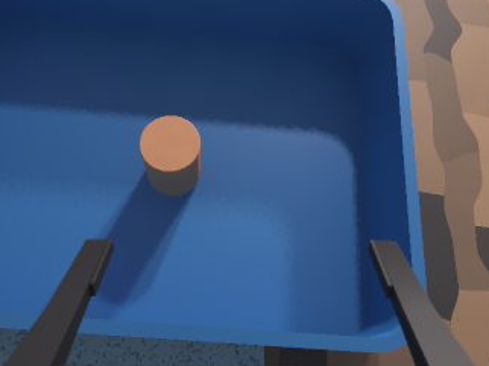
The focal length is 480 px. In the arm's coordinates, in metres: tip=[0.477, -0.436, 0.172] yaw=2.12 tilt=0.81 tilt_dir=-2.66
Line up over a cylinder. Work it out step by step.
Cylinder: at (170, 155)
Where the gripper would land if it went straight down: (223, 286)
Offset right in the picture: about -0.030 m
Offset up in the picture: about 0.060 m
Picture right, in the arm's axes = (cos(yaw), sin(yaw)) = (cos(2.12), sin(2.12)) = (-0.522, 0.853)
Picture up, in the arm's axes = (-sin(yaw), cos(yaw)) = (-0.853, -0.522)
Move = offset right * picture right + offset up * picture up = -0.030 * (-0.522, 0.853) + 0.060 * (-0.853, -0.522) = (-0.036, -0.057) m
Goal = tip + move = (0.477, -0.436) + (-0.036, -0.057) = (0.441, -0.493) m
Distance to move = sqrt((-0.036)^2 + (-0.057)^2) = 0.067 m
Lined up before moving (within 0.02 m)? 0.067 >= 0.02, so no
